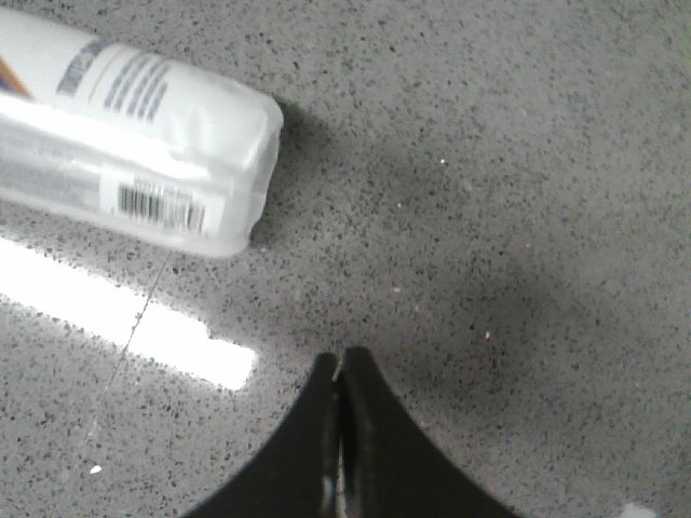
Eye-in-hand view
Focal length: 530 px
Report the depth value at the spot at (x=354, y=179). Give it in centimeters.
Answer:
Somewhere near 26.7 centimeters.
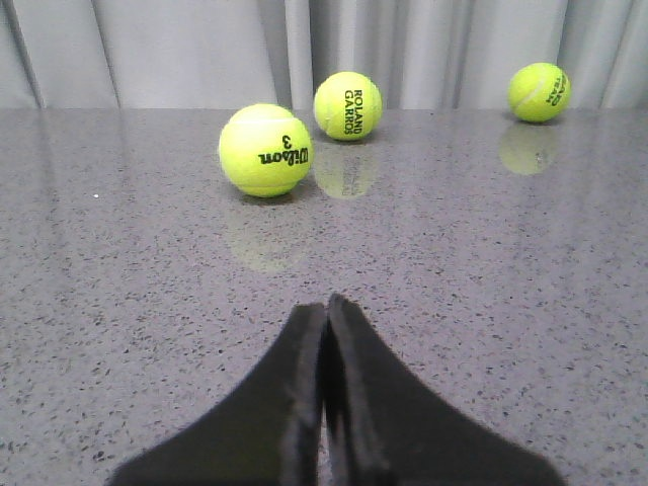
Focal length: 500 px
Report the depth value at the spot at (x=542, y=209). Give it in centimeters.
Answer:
Somewhere near 36.2 centimeters.
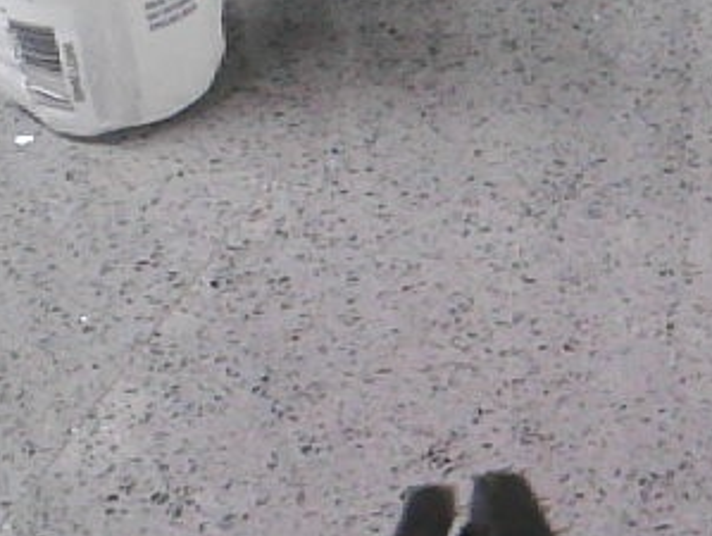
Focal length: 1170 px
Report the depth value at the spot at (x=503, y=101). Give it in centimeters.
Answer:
Somewhere near 35.9 centimeters.
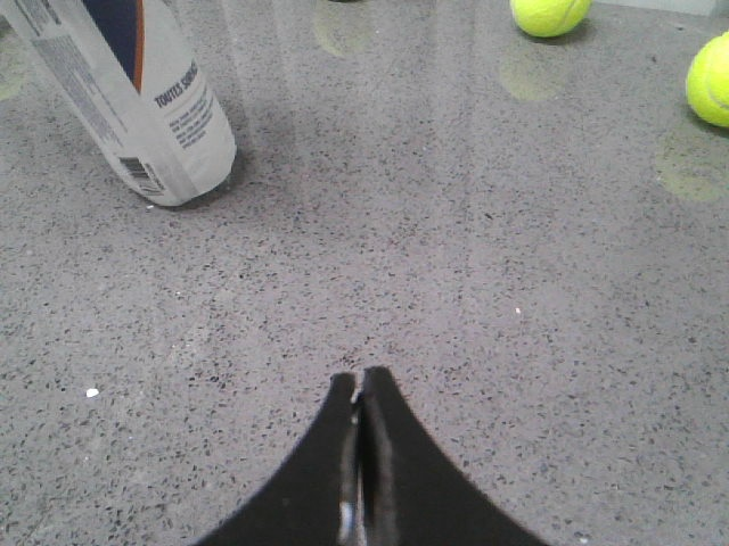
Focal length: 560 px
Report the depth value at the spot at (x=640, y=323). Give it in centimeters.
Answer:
Somewhere near 28.3 centimeters.
